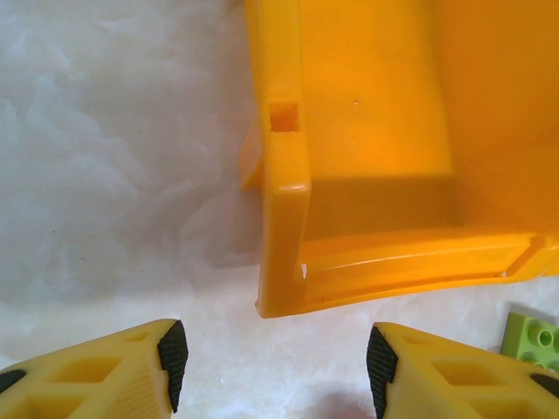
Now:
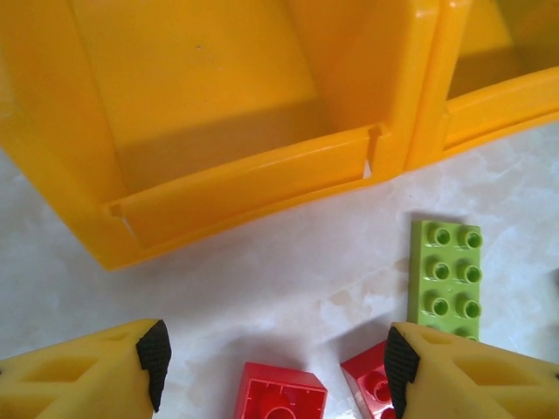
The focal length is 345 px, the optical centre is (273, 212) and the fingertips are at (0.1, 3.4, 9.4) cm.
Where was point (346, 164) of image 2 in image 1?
[494, 261]
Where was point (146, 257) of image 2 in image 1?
[304, 312]
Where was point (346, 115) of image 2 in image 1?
[491, 207]
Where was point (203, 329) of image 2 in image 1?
[306, 377]
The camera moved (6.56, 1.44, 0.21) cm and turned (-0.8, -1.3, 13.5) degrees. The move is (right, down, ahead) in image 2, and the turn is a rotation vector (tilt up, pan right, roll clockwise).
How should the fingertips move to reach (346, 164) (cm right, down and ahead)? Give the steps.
Match in image 1: (494, 261)
Lens distortion: small
Without the rotation = (494, 261) rotated by (0.8, 1.3, -13.5) degrees = (510, 202)
Parallax in x = 510 - 346 = 164 px
Pixels from centre = 510 - 273 = 237 px
Depth = (focal length · move right - pixels from centre · move ahead) / parallax = (345 · 6.56 - 237 · 0.21) / 164 = (2263.2 - 49.77) / 164 = 2213.43 / 164 = 13.5 cm
Right of the camera = (x - centre x) · depth / focal length = (346 - 273) · 13.5 / 345 = 2.9 cm
Down from the camera = (y - centre y) · depth / focal length = (164 - 212) · 13.5 / 345 = -1.9 cm
Offset = (right, down, depth) - fingertips = (2.9, -1.9, 13.5) - (0.1, 3.4, 9.4) = (2.8, -5.3, 4.1) cm
Between the fingers? no
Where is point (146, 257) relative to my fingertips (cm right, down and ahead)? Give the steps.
Match in image 1: (304, 312)
Lens distortion: small
Without the rotation = (304, 312) rotated by (0.8, 1.3, -13.5) degrees = (334, 296)
Parallax in x = 334 - 146 = 188 px
Pixels from centre = 334 - 273 = 61 px
Depth = (focal length · move right - pixels from centre · move ahead) / parallax = (345 · 6.56 - 61 · 0.21) / 188 = (2263.2 - 12.81) / 188 = 2250.39 / 188 = 12.0 cm
Right of the camera = (x - centre x) · depth / focal length = (146 - 273) · 12.0 / 345 = -4.4 cm
Down from the camera = (y - centre y) · depth / focal length = (257 - 212) · 12.0 / 345 = 1.6 cm
Offset = (right, down, depth) - fingertips = (-4.4, 1.6, 12.0) - (0.1, 3.4, 9.4) = (-4.5, -1.8, 2.6) cm
Between the fingers? no
